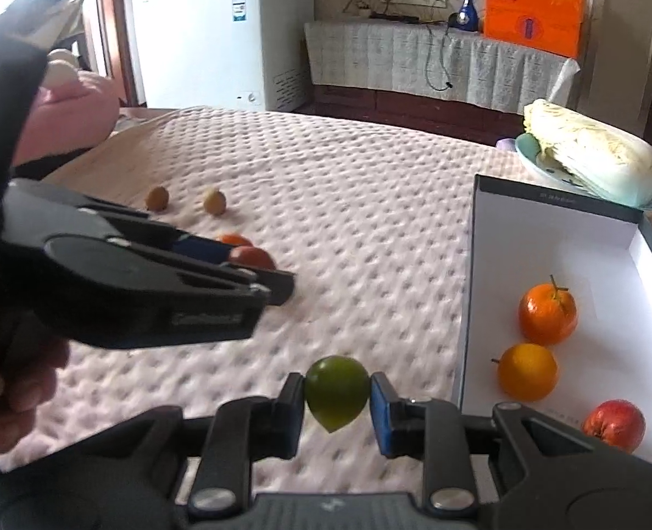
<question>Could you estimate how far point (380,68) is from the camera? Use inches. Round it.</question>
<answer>67 in</answer>
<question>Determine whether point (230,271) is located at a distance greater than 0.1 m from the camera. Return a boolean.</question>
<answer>True</answer>
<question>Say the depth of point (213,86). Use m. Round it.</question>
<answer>1.85 m</answer>
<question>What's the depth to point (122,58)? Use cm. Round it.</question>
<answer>195 cm</answer>
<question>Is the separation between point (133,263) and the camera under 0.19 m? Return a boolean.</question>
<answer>True</answer>
